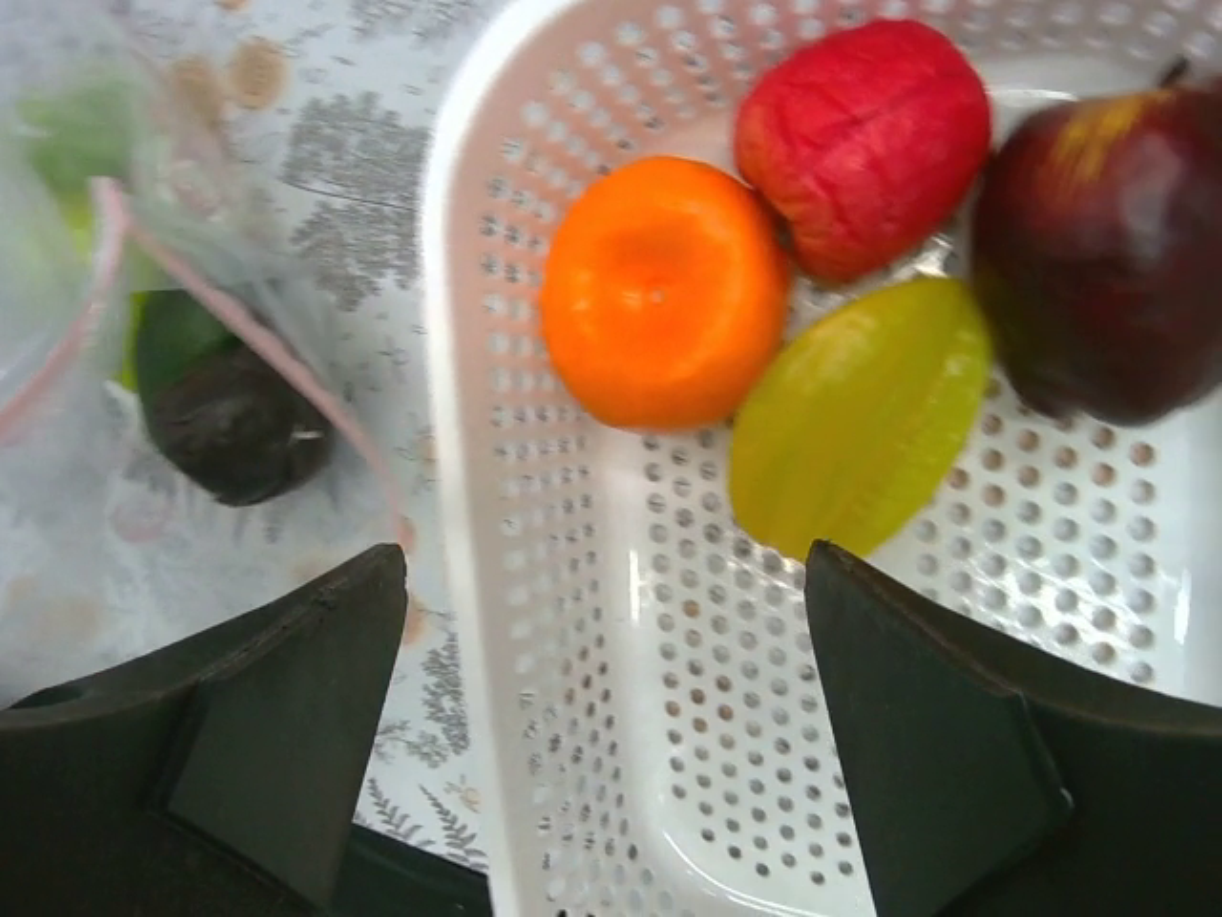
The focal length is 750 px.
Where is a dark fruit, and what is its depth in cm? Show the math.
Location: (1096, 228)
Endpoints: (1096, 100), (1096, 417)
Apparent span = 417 - 100 = 317 px
Real span ~ 7.6 cm
Depth = focal length * real span / apparent span = 750 * 7.6 / 317 = 18.0 cm
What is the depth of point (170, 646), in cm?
9.3
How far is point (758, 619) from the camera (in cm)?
28.2
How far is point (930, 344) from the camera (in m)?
0.211
